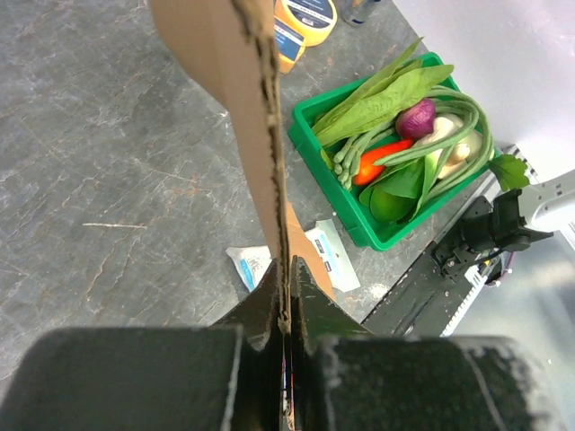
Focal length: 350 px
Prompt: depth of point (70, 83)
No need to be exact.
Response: I'd say 0.44m.

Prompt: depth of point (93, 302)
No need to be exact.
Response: I'd say 0.39m.

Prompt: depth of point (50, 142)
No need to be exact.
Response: I'd say 0.42m.

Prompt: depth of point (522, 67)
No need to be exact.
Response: I'd say 0.71m.

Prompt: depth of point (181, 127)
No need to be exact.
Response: I'd say 0.49m.

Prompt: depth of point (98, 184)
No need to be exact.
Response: I'd say 0.43m.

